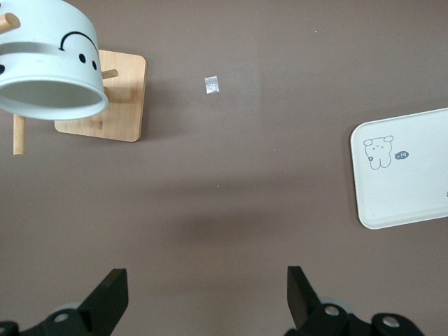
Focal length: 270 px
Q: gripper has to go left to reach the cup at pixel (49, 69)? (Y/N)
A: Y.
Q: How far are the tips of the gripper jaws from the small white scrap at pixel (211, 84), in cm? Use a full sentence.
A: From the fingertips, the distance to the small white scrap at pixel (211, 84) comes to 41.7 cm.
Q: To have my jaws aim straight at the cup at pixel (49, 69), which way in my camera view: up or down? Use a full sentence.
A: Judging by the wrist camera, the tool tip reaches alignment with the cup at pixel (49, 69) by moving up.
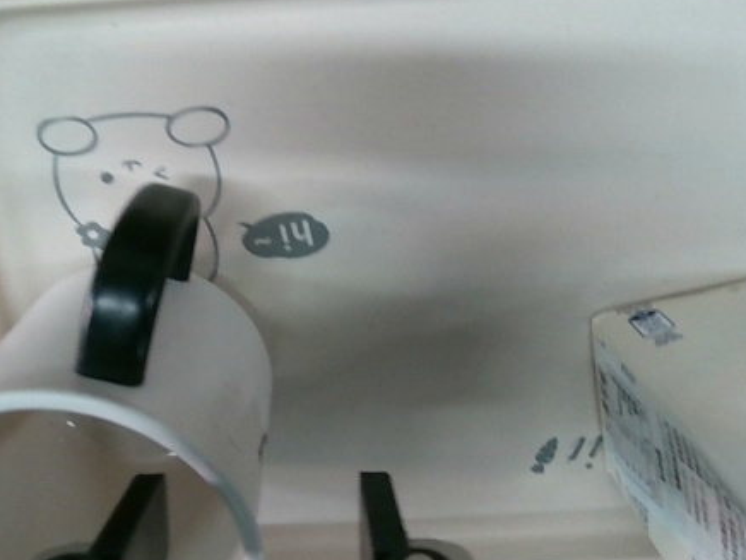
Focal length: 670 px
Q: gripper has to go left to reach the tray at pixel (471, 131)? (Y/N)
A: N.
Q: To have my jaws aim straight at the tray at pixel (471, 131), which way in my camera view: up or down? Use a full sentence.
A: Judging by the wrist camera, the tool tip reaches alignment with the tray at pixel (471, 131) by moving up.
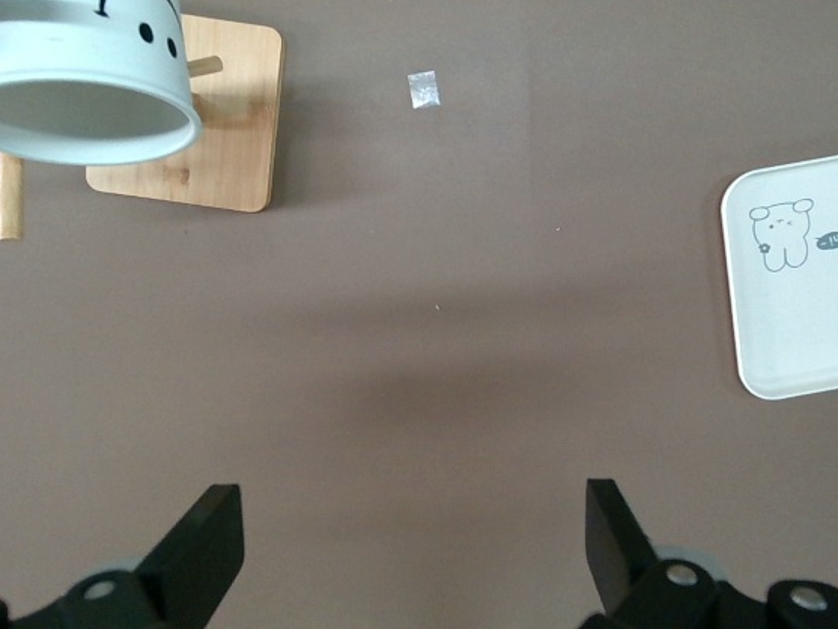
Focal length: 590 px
Q: gripper has to go left to reach the cup at pixel (74, 57)? (Y/N)
A: Y.
Q: To have my jaws aim straight at the small scrap at pixel (423, 88), which way in my camera view: up or down? Use a full sentence.
A: Judging by the wrist camera, the tool tip reaches alignment with the small scrap at pixel (423, 88) by moving up.
